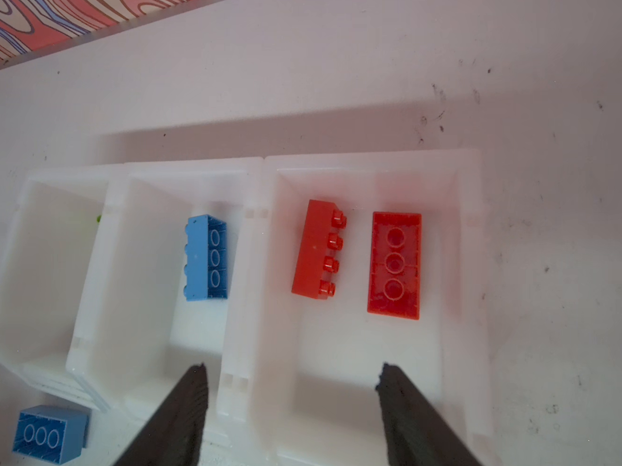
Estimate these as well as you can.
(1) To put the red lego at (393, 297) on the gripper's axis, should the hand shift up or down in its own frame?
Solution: Move down.
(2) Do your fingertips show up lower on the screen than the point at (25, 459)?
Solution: No.
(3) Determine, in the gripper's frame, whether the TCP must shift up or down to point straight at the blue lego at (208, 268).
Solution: Move the gripper down.
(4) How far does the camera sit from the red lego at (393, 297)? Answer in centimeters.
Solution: Estimated at 20.5 centimeters.
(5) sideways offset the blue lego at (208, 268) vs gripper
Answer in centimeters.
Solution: Should be 6.1 centimeters to the left.
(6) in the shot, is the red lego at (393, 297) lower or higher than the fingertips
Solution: The red lego at (393, 297) is higher in the shot.
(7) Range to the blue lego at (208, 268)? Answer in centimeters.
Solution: Around 24.8 centimeters.
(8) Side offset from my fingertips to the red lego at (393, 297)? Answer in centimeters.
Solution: 6.9 centimeters to the right, approximately.
